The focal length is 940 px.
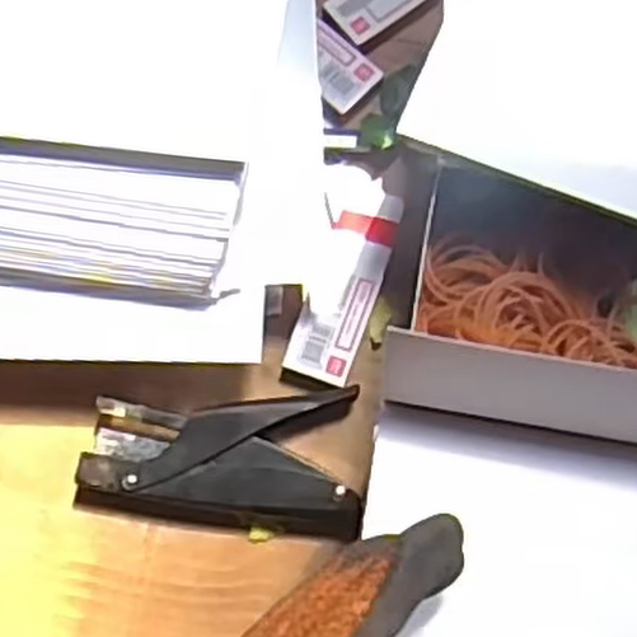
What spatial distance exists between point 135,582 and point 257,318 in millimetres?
156

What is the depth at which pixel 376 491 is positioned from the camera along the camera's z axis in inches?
14.65

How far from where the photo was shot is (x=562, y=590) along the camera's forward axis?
36.8 centimetres

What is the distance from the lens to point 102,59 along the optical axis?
0.497 m

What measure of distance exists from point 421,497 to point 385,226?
0.682 feet

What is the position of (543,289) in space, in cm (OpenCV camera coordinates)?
(11.1, -1.5, 46.2)

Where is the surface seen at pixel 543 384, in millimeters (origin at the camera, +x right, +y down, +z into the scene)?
(89, 26, 371)

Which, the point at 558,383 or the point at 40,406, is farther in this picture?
the point at 40,406

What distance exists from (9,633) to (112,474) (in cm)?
10.0

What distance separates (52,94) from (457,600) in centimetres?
32.5

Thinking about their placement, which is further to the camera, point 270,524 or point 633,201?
point 270,524

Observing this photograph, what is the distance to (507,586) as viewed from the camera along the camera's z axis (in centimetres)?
36.9

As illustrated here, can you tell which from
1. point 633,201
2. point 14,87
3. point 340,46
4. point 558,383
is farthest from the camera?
point 340,46

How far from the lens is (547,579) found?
0.369 m

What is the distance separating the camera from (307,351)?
1.714 ft

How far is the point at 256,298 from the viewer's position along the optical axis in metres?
0.497

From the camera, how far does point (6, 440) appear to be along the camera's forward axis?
53.4 cm

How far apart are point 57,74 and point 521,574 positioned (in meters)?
0.339

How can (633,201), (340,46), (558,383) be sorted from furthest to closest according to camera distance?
(340,46) → (633,201) → (558,383)

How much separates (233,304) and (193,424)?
6.8cm

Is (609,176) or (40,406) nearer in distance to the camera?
(609,176)

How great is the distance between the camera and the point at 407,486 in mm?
374

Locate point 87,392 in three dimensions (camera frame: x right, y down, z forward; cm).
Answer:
(-12.8, 4.1, 52.9)
